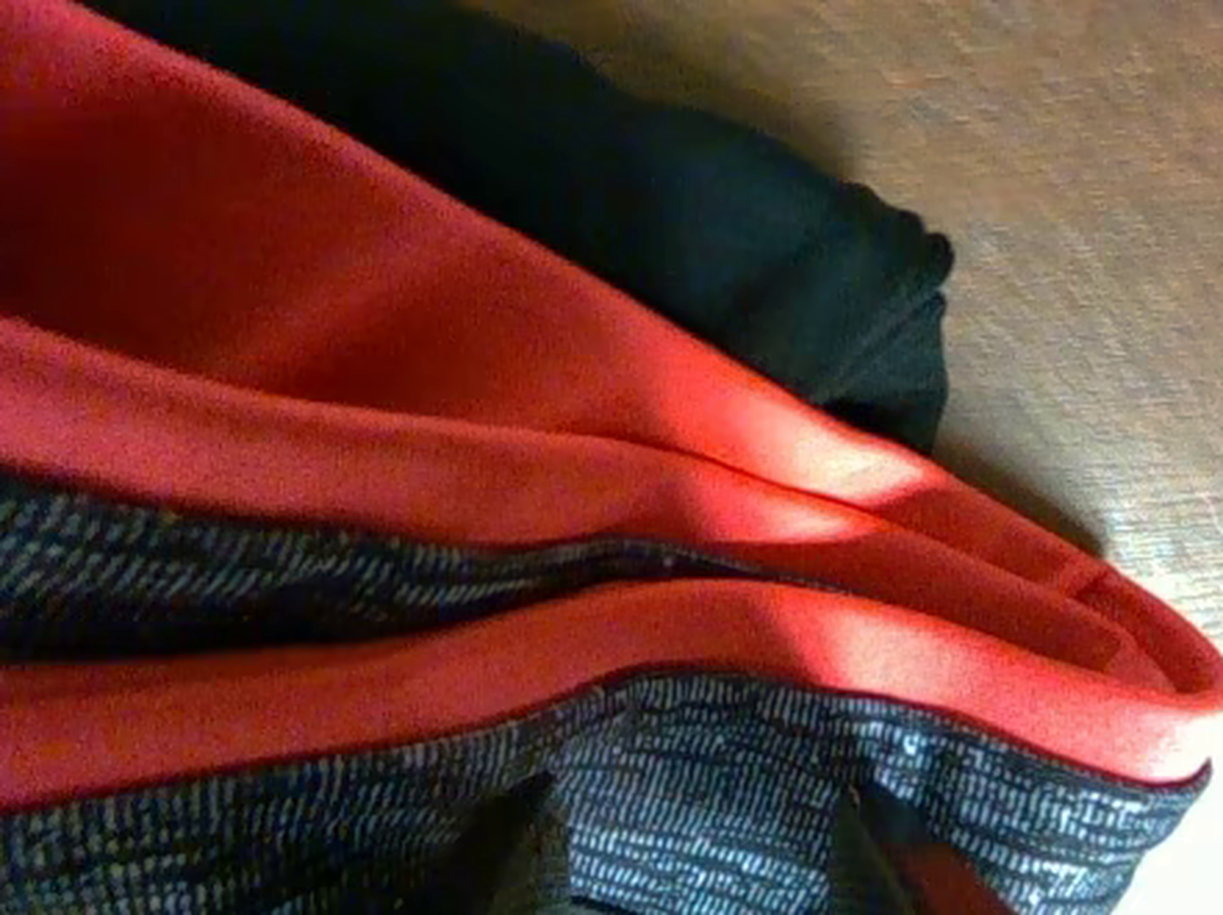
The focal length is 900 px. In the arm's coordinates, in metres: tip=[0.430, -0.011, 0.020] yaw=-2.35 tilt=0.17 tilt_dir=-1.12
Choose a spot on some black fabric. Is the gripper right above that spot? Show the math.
Black fabric: at (764, 250)
Where the gripper would land: (688, 744)
Offset right in the image ~ 0.010 m
Offset up in the image ~ 0.059 m
Image right, in the arm's axes = (cos(yaw), sin(yaw)) = (cos(-2.35), sin(-2.35)) = (-0.703, -0.711)
Image up, in the arm's axes = (-sin(yaw), cos(yaw)) = (0.711, -0.703)
Move = offset right * image right + offset up * image up = 0.010 * (-0.703, -0.711) + 0.059 * (0.711, -0.703) = (0.035, -0.049) m
New position = tip + move = (0.430, -0.011) + (0.035, -0.049) = (0.465, -0.060) m
Length of the move = sqrt(0.035**2 + (-0.049)**2) = 0.060 m
Lined up (within 0.02 m)? 0.060 >= 0.02, so no
